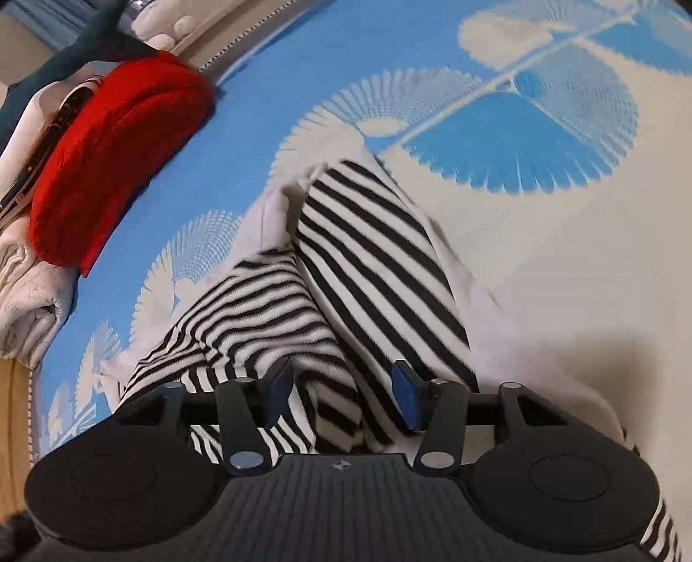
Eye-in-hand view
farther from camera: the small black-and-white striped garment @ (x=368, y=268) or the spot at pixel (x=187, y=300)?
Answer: spot at pixel (x=187, y=300)
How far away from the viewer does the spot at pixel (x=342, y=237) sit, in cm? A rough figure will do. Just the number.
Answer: 25
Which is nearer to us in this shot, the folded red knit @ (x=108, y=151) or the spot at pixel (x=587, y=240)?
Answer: spot at pixel (x=587, y=240)
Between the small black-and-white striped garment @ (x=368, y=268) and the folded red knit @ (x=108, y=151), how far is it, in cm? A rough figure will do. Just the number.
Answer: 63
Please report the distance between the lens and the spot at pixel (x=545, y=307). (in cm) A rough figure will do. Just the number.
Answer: 18
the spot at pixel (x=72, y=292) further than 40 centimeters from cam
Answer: yep
